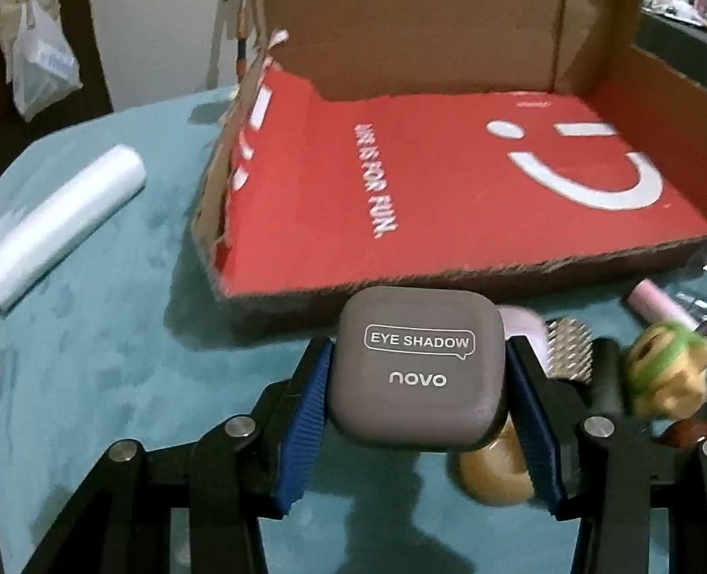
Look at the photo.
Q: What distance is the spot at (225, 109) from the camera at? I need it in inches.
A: Looks like 15.0 inches.
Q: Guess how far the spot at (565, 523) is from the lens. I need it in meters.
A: 0.124 meters from the camera.
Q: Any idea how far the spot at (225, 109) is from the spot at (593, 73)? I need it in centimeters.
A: My estimate is 39.3 centimeters.
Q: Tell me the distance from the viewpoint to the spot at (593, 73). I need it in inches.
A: Roughly 13.4 inches from the viewpoint.
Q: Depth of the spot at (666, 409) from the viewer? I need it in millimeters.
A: The depth is 124 millimeters.
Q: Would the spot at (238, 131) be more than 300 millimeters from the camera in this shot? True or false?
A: false
